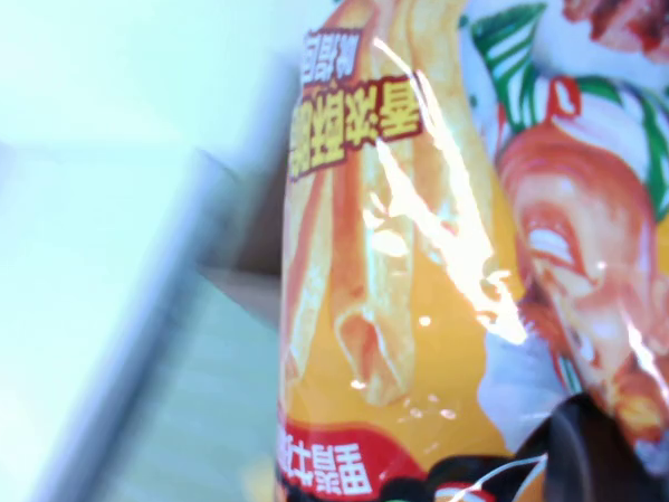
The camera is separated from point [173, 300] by 76.7 cm.
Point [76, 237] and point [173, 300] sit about 26.0 cm from each other.
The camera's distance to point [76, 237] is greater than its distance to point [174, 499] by 32.0 cm.
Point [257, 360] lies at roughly 65.3 cm from the camera.
